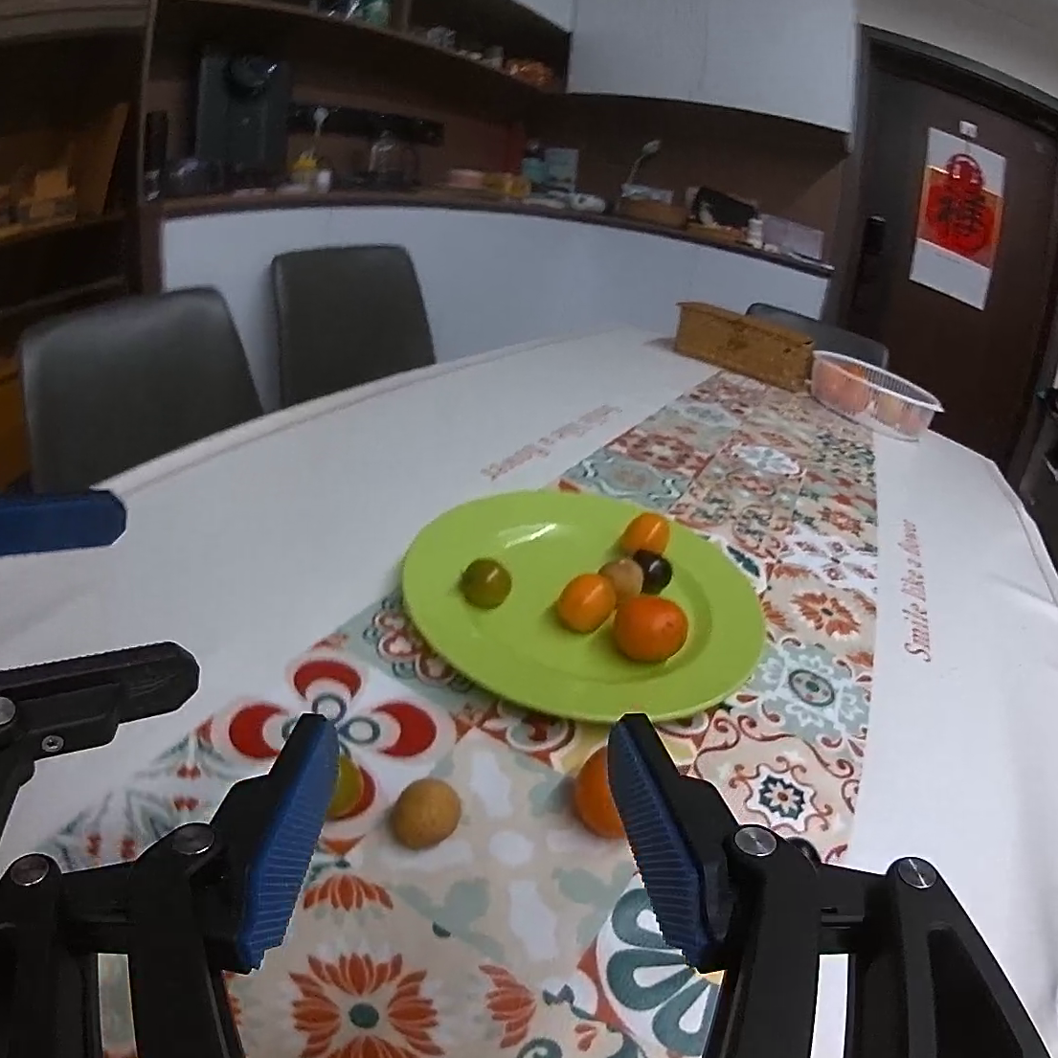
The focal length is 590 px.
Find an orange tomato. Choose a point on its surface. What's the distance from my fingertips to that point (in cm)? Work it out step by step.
Where the fingertips would meet: at (478, 728), depth ≈ 12.9 cm
Orange tomato: at (647, 625), depth ≈ 29.7 cm
Forward = object depth - fingertip depth = 29.7 - 12.9 = 16.8 cm
Right of the fingertips ≈ 8.9 cm
Down from the fingertips ≈ -0.5 cm
Distance = sqrt(forward^2 + right^2 + down^2) = sqrt(16.8^2 + 8.9^2 + (-0.5)^2) = 19.0 cm
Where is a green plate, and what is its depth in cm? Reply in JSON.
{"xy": [514, 651], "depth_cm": 31.0}
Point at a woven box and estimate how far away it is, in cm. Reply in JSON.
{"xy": [759, 348], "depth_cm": 91.6}
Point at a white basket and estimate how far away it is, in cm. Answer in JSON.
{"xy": [871, 396], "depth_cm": 77.5}
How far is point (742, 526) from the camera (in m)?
0.463
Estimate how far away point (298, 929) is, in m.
0.182
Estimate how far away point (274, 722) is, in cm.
26.6
